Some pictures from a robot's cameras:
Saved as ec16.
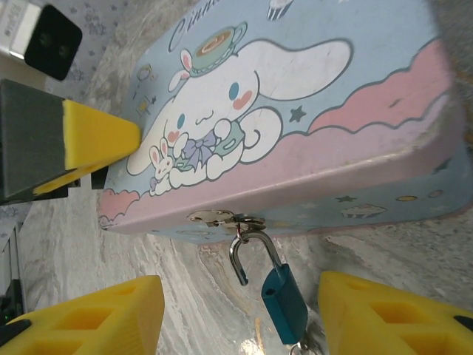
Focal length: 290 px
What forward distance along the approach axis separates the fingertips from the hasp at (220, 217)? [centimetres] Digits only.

2.5

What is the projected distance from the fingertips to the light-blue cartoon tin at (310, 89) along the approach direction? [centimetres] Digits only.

1.8

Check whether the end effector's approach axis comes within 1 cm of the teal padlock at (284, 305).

no

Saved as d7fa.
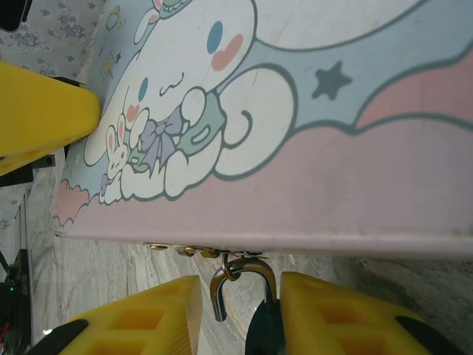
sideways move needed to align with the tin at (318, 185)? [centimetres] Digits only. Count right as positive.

0.9

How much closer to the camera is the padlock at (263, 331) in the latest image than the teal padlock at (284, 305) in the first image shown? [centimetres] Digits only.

3.0

